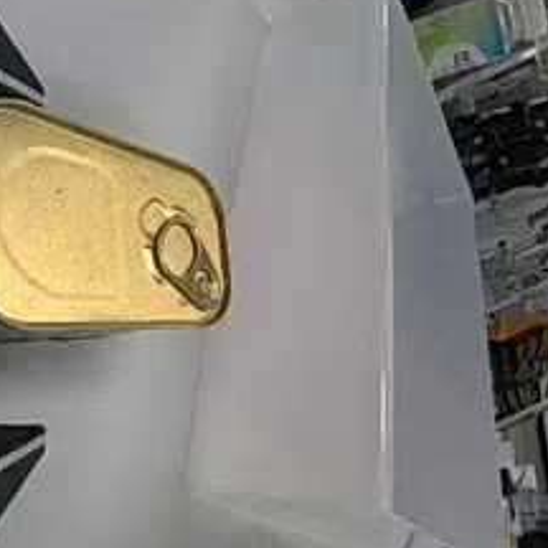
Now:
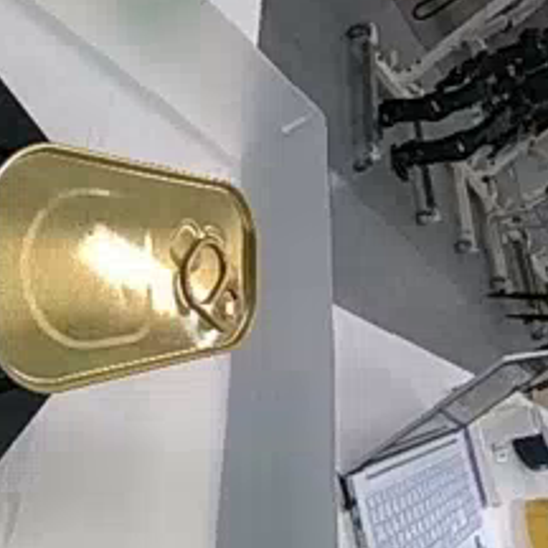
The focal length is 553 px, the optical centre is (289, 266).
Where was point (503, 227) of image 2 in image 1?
hidden
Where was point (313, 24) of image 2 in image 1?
hidden
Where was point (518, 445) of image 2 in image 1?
hidden
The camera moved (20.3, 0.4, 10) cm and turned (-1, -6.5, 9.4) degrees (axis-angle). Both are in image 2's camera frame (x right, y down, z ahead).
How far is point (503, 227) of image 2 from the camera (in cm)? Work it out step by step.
Match in image 1: hidden, so can't triangulate
Depth by eye ≈ 430.8 cm
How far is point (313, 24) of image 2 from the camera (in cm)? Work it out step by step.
Match in image 1: hidden, so can't triangulate
Depth by eye ≈ 293.6 cm
